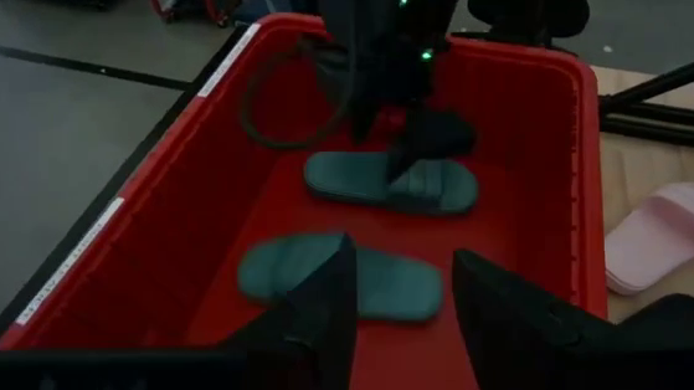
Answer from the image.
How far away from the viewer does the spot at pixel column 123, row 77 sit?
roughly 243.0 cm
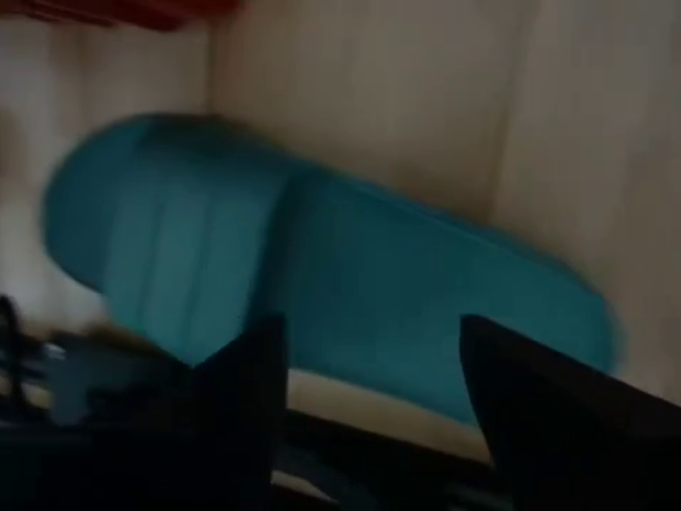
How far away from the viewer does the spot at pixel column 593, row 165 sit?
roughly 18.5 cm
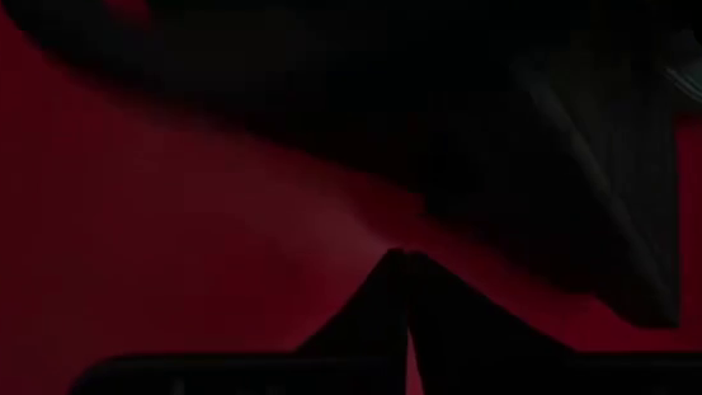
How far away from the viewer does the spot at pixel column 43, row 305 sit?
roughly 14.7 cm
